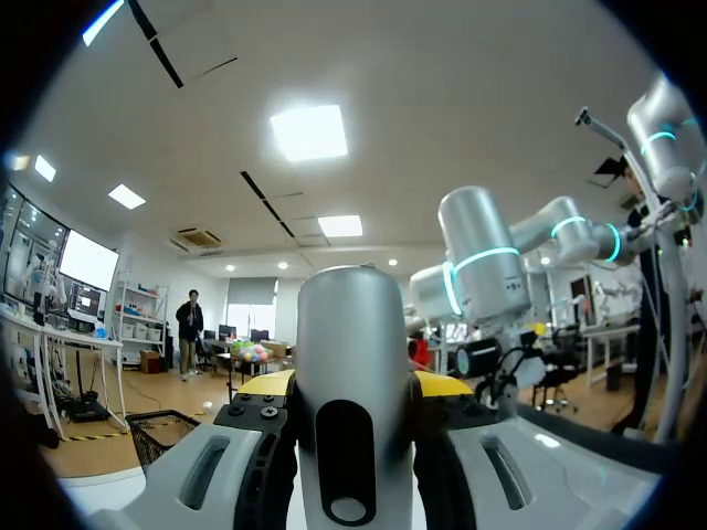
| camera depth of pixel <526, 180> | 2.21 metres |
| distance from camera to pixel <404, 262> | 4.81 metres |
| true distance pixel <225, 350> to pixel <539, 186> | 6.30 metres |
| depth reading for pixel <334, 244> | 4.15 metres |
| range to pixel <272, 204> | 2.86 metres |
| real distance pixel <526, 180> to pixel <334, 244> | 3.26 metres |
| pixel <539, 186> distance from viewpoint | 2.26 metres |
